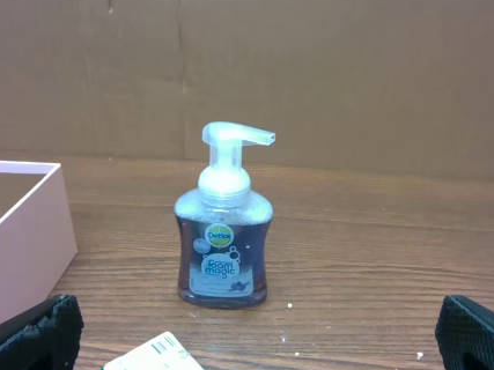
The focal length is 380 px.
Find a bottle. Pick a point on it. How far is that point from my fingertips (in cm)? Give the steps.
Where the fingertips would meet: at (252, 317), depth: about 9.5 cm
Bottle: at (222, 211), depth: about 30.2 cm
Forward = object depth - fingertip depth = 30.2 - 9.5 = 20.7 cm
Right of the fingertips: about -2.5 cm
Down from the fingertips: about -1.0 cm
Straight-line distance = sqrt(forward^2 + right^2 + down^2) = sqrt(20.7^2 + (-2.5)^2 + (-1.0)^2) = 20.9 cm
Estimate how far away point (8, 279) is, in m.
0.279
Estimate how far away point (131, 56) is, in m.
0.557
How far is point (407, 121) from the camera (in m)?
0.598
